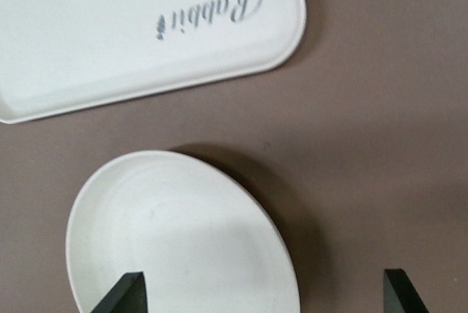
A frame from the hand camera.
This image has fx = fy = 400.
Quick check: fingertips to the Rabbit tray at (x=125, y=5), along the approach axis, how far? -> 14.6 cm.
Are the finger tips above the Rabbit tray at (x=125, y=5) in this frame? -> No.
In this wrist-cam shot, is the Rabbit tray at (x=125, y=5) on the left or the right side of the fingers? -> Left.
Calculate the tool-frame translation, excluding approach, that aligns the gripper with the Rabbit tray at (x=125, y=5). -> 11.0 cm left, then 13.6 cm up.
